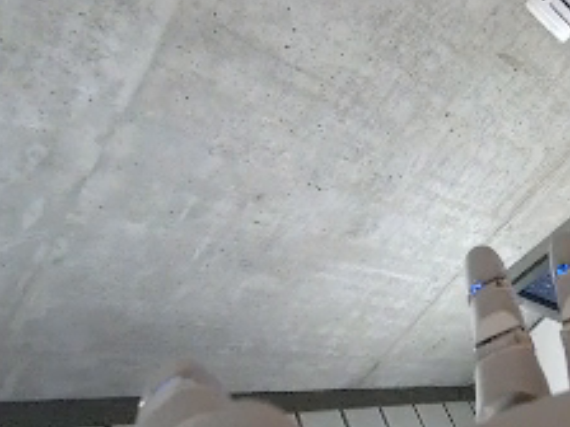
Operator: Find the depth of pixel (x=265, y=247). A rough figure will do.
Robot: Somewhere near 141 cm.
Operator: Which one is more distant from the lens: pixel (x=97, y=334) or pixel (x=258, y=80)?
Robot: Pixel (x=97, y=334) sits farther back.
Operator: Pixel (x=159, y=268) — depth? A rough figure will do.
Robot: Looks like 136 cm.
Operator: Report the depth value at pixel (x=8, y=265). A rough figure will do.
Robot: Pixel (x=8, y=265) sits about 125 cm away.
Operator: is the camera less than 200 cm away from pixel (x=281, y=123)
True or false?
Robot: true
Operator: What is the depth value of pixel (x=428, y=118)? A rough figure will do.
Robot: About 126 cm.
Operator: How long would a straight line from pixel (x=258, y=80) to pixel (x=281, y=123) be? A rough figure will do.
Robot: Best guess: 10 cm.
